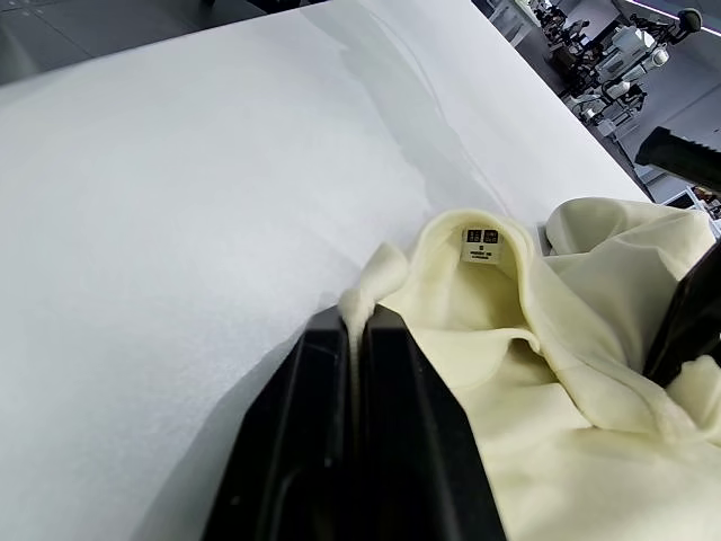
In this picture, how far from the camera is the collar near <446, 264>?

Roughly 12.6 centimeters

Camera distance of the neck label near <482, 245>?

Roughly 12.7 centimeters

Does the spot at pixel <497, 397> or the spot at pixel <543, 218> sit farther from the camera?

The spot at pixel <543, 218>

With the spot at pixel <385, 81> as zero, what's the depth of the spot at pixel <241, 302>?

Roughly -13.4 centimeters

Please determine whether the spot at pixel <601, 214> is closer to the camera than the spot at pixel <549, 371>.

No

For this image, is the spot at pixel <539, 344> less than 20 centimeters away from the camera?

Yes

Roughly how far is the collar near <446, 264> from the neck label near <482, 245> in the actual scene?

Roughly 1.6 centimeters

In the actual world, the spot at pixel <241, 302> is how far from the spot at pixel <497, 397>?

Roughly 8.3 centimeters

